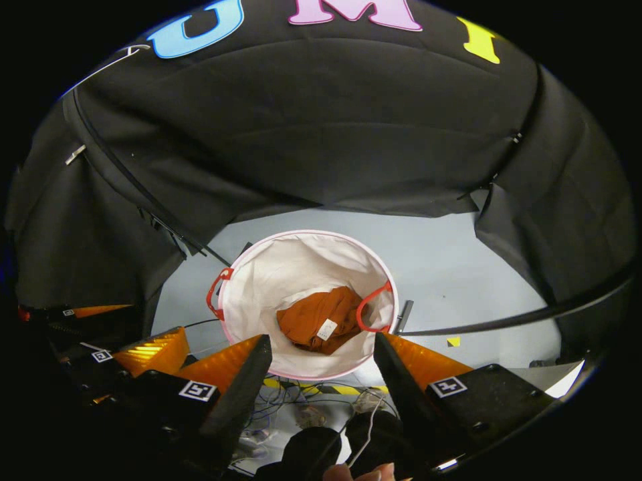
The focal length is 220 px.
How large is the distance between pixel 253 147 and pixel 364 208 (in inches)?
25.01

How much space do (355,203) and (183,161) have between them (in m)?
0.812

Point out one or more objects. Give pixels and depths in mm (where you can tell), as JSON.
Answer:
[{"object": "pale grey floor", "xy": [458, 267], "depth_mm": 982}, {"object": "rust-orange garment", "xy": [317, 324]}, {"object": "black rail", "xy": [525, 314]}, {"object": "white laundry hamper", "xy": [291, 257]}]

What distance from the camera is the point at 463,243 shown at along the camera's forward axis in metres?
1.033

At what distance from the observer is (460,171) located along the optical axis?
81.7cm

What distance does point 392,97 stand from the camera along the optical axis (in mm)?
479

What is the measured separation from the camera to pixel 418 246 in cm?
105.6

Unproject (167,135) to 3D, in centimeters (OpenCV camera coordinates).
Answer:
(-53.1, -42.0, 51.0)

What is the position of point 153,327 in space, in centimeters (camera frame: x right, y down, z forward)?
(-107.3, 62.3, 93.5)

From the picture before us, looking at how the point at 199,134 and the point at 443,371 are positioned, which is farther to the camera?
the point at 199,134

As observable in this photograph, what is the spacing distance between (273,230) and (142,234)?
73.4 cm

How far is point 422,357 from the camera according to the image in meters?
0.100

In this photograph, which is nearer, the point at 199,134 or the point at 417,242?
the point at 199,134

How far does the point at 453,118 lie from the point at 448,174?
14.52 inches

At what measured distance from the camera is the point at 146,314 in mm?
902

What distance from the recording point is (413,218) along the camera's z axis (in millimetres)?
1121

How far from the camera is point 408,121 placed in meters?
0.575

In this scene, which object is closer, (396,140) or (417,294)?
(396,140)
